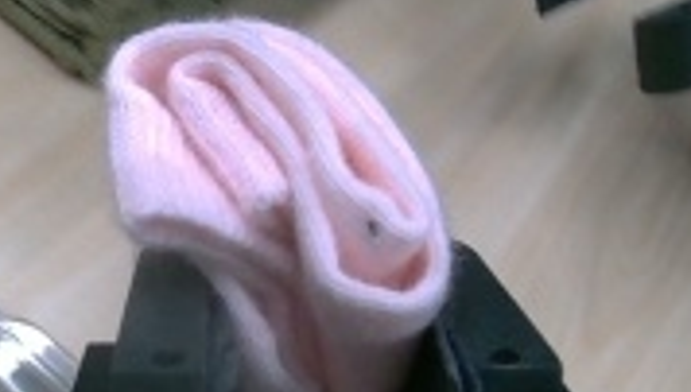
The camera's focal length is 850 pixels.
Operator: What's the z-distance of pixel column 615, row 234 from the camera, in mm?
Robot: Approximately 300 mm
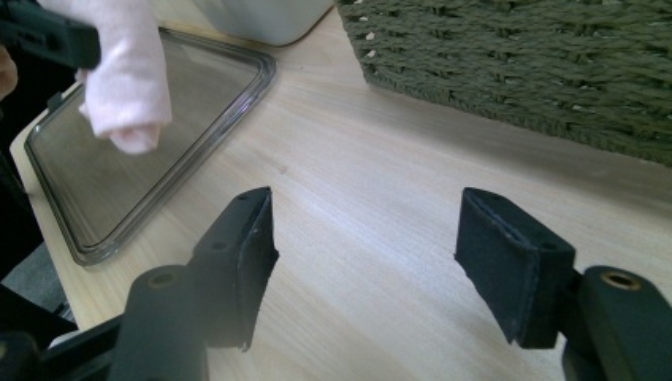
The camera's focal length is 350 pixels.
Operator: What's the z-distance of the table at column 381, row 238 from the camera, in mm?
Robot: Approximately 162 mm
